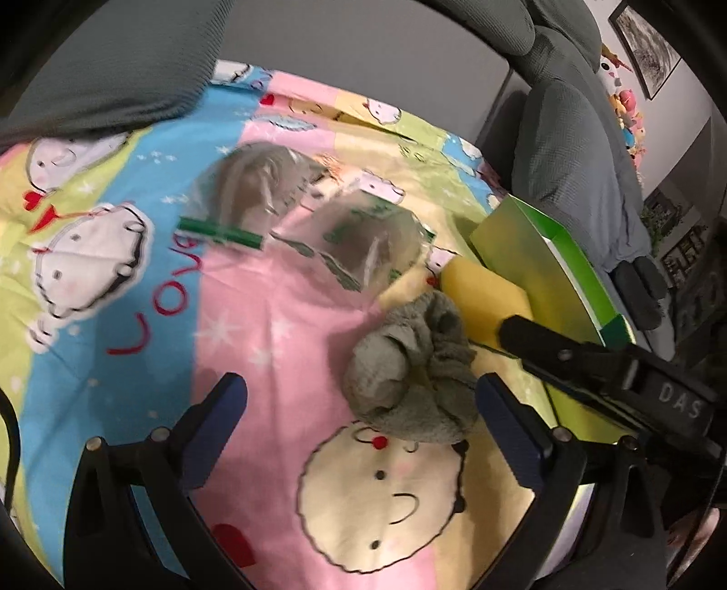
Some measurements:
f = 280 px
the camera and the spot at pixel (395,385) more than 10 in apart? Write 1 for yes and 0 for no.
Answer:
0
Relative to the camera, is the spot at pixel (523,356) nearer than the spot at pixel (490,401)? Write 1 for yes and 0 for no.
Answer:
0
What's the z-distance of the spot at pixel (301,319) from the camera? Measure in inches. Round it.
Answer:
6 in
